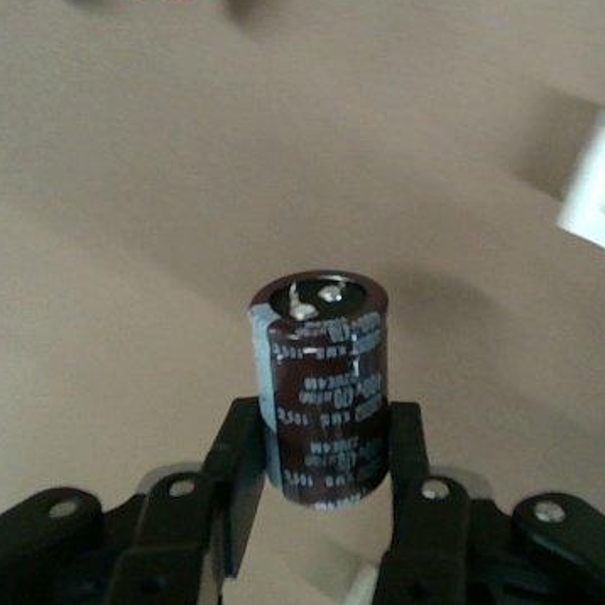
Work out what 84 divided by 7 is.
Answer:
12
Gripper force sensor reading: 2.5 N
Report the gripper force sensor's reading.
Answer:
2.5 N
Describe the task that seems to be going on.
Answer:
Picking up or holding a capacitor.
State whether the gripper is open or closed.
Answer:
The gripper is closed around an object.
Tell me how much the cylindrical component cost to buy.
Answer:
Can't tell from the photo.
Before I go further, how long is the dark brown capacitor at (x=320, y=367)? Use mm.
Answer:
51
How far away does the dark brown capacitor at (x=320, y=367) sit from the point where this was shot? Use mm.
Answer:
131
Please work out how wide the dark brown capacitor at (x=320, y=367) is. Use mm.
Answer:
28
